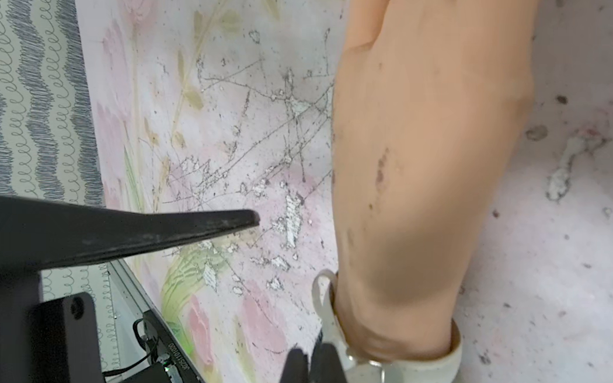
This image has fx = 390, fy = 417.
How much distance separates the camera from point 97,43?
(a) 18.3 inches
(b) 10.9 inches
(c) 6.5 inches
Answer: a
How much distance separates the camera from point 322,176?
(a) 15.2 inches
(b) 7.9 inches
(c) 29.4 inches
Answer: b
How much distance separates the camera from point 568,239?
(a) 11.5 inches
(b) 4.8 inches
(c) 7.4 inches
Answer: b
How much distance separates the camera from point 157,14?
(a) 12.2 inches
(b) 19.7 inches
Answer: a
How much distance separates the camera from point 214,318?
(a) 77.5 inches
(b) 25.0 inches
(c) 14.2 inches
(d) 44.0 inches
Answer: c
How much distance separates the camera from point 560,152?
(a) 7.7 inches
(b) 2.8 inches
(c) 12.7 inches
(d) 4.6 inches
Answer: d
